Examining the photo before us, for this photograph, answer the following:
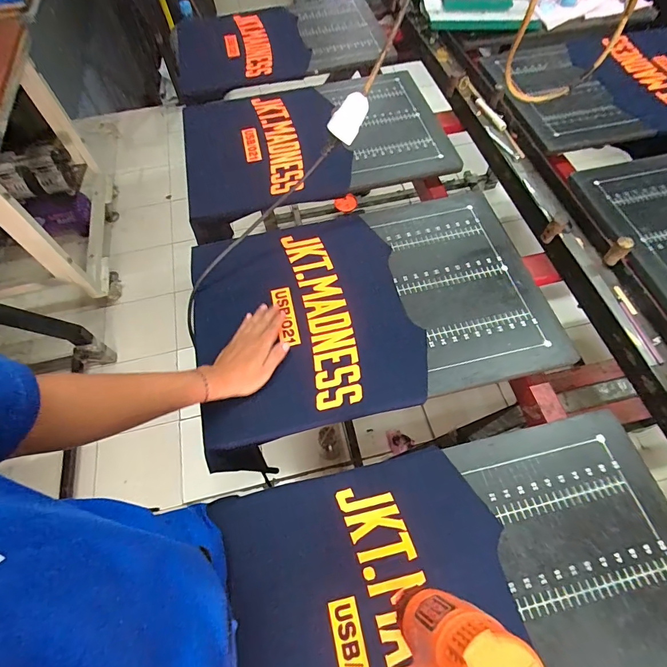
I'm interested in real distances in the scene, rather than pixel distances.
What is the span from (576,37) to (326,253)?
3.436 ft

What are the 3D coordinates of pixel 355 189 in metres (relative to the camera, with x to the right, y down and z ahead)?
(0.048, -0.314, 0.828)

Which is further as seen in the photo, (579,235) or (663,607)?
(579,235)

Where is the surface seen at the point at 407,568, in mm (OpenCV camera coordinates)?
(92, 295, 480)

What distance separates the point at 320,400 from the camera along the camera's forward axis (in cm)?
59.1

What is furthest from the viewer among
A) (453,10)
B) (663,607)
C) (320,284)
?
(453,10)

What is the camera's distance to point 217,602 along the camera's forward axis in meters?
0.372

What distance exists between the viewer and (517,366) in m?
0.610

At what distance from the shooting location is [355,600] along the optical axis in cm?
46.7

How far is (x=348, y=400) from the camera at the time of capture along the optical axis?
58.7 cm

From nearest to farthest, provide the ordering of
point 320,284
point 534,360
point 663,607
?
point 663,607, point 534,360, point 320,284

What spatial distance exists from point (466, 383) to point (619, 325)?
27.9 cm

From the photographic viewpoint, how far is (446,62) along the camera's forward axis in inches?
42.54

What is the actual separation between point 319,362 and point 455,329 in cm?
23.5

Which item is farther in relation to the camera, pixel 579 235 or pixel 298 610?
pixel 579 235

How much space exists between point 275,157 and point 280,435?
25.87 inches

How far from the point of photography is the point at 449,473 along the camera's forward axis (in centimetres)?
52.5

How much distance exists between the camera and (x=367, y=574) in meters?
0.479

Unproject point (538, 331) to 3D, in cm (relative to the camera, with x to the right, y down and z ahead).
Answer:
(34.3, -0.3, 64.1)

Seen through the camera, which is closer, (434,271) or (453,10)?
(434,271)

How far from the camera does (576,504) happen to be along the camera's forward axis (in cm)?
50.9

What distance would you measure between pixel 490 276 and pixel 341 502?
18.42 inches

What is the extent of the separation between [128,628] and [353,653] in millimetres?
291
